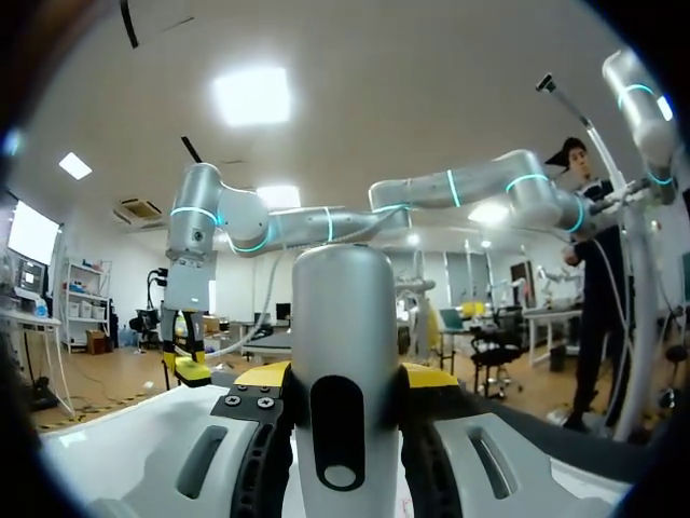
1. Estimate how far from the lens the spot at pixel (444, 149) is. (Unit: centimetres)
About 220.8 centimetres.
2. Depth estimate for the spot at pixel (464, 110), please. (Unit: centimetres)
About 160.1 centimetres.
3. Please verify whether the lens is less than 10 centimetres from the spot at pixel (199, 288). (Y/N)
N.
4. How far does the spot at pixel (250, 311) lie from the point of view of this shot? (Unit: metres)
About 4.674 metres.
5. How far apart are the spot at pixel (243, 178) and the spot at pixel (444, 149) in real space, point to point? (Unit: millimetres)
About 2520 millimetres.
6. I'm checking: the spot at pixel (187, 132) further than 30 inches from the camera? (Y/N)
Y.
